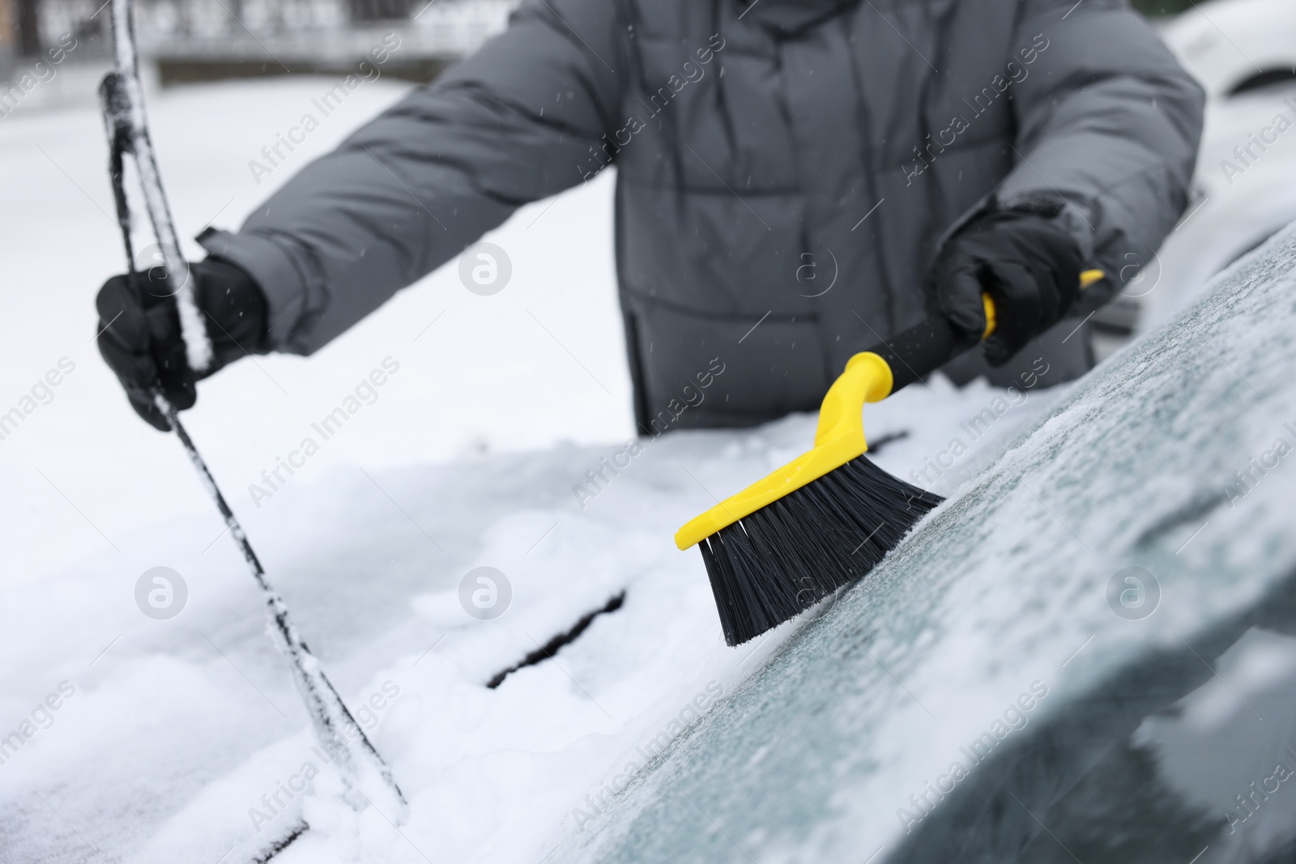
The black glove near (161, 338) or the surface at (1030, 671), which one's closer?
the surface at (1030, 671)
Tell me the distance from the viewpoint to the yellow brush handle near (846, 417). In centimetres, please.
about 84.7 centimetres
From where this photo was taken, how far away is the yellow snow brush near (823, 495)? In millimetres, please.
about 822 millimetres
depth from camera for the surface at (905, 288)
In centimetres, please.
about 116.1 centimetres
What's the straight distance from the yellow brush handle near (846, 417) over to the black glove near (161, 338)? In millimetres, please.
about 460 millimetres
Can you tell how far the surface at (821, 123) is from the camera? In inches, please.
about 43.2 inches
